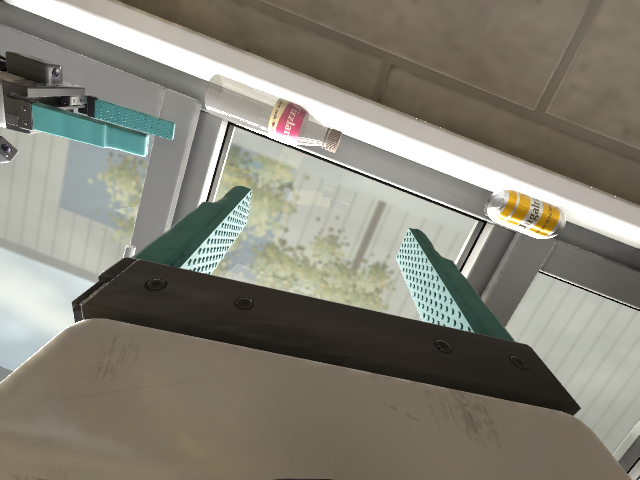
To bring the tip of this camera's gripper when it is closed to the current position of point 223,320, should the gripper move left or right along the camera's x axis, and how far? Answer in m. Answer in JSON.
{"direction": "left", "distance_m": 0.026}

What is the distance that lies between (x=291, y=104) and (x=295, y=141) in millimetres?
49

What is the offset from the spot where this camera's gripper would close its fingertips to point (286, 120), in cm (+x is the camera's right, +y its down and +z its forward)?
(-5.1, -15.4, 20.5)

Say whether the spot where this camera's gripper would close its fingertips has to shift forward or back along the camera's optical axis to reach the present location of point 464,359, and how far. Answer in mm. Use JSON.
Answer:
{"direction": "back", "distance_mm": 116}

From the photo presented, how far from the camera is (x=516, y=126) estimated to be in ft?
1.34

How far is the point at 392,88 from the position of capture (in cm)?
40.8

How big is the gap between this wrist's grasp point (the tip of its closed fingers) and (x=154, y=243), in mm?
107

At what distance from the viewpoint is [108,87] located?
49.4 cm

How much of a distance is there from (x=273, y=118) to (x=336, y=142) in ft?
0.30

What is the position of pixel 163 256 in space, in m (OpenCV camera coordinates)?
(-0.051, 0.005, 0.093)

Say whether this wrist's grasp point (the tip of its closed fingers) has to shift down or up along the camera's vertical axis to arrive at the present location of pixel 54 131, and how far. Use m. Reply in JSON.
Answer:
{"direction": "up", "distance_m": 0.099}

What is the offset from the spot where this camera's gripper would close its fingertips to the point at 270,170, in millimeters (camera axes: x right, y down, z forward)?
(-383, -522, 1992)

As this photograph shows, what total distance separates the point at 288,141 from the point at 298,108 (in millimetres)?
46

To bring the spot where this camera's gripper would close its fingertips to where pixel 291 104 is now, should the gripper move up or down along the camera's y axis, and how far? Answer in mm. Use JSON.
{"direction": "up", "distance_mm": 179}

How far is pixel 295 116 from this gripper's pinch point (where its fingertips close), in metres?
0.26

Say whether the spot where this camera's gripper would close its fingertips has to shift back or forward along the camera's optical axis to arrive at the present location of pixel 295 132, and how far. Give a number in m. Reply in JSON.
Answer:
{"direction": "forward", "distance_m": 0.212}

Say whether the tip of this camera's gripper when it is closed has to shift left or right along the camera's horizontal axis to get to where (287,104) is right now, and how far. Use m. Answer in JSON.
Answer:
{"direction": "left", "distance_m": 0.050}

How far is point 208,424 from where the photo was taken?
4.2 cm

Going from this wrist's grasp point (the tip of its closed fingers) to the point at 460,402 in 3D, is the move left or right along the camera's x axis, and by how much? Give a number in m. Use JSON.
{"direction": "right", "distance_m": 0.023}

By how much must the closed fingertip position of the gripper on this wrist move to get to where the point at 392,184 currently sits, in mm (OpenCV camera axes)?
(134, -97, 360)
